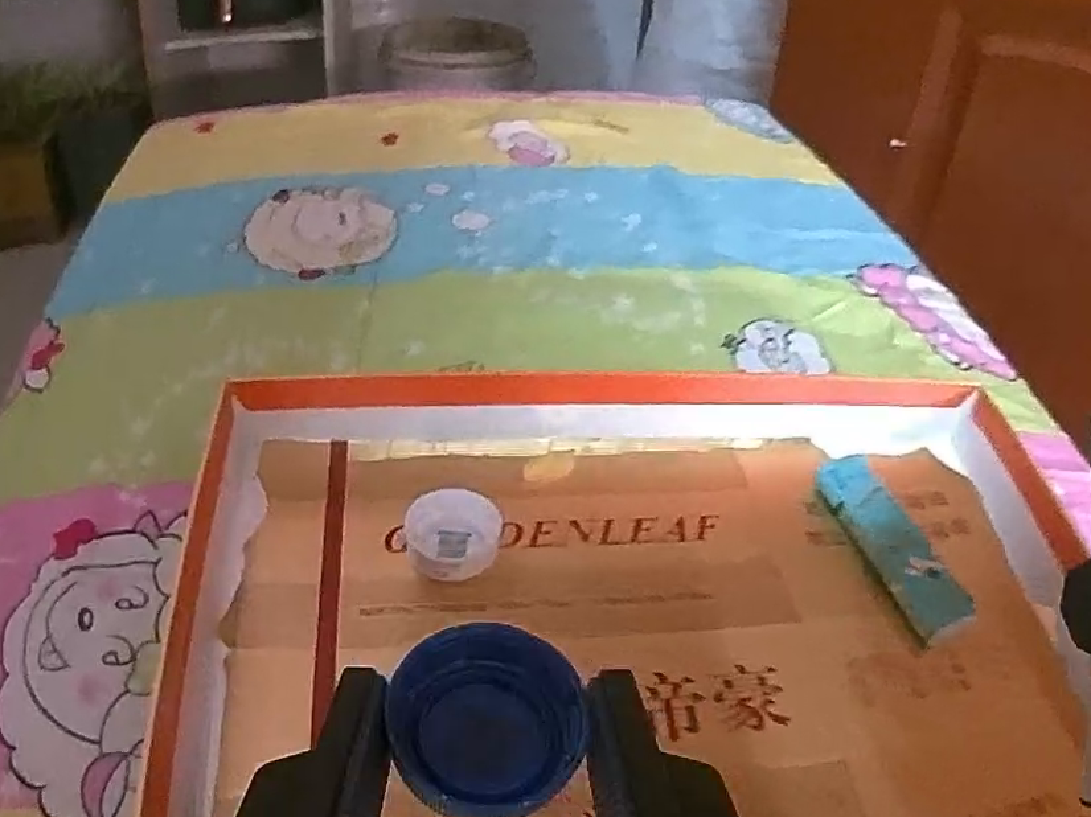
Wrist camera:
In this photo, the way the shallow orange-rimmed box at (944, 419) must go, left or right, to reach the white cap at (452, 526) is left.
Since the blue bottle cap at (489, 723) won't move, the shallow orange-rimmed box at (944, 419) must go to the left in the image to meet it.
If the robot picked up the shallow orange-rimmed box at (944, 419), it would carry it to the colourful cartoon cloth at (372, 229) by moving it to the left in the frame.
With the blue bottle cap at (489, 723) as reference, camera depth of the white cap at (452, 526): farther.
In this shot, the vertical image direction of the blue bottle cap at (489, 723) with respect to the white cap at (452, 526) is down.
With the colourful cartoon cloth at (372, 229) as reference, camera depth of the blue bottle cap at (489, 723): closer.
